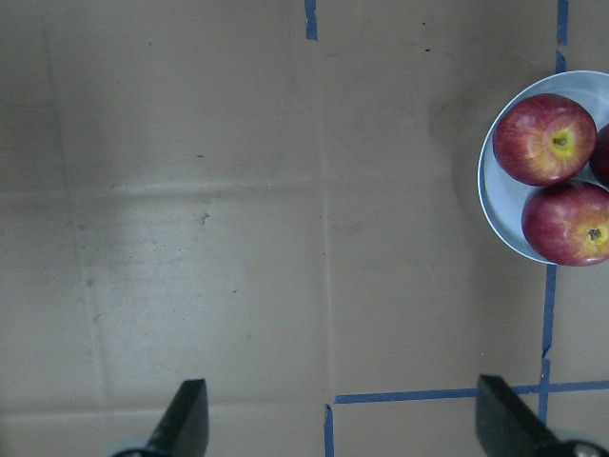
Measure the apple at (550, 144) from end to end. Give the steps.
True span ~ 7.7 cm
Opposite edges: (511, 106), (577, 171)
Span in the image = sqrt((577 - 511)**2 + (171 - 106)**2) = 93 px
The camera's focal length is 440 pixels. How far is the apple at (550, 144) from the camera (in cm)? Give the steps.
Distance from the camera = focal length * true span / span in the image = 440 * 7.7 / 93 = 36.4 cm
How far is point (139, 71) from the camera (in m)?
0.417
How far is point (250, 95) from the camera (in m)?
0.422
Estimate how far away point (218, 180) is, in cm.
43.7
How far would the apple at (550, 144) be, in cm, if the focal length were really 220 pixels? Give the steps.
Distance from the camera = focal length * true span / span in the image = 220 * 7.7 / 93 = 18.2 cm
